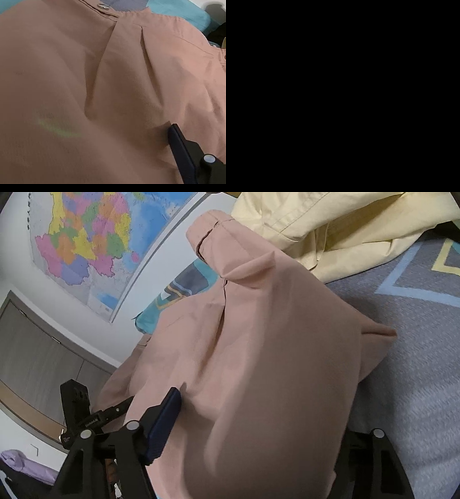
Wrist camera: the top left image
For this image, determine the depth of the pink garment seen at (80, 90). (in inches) Around 4.4 inches.
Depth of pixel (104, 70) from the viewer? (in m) Somewhere near 0.124 meters.
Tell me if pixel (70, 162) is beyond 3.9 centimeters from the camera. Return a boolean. true
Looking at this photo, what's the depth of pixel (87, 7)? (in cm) Estimated at 14.9 centimeters.
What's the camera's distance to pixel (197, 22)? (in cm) Estimated at 33.3 centimeters.
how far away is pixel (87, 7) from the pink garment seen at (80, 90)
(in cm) Close to 9.4 centimeters.
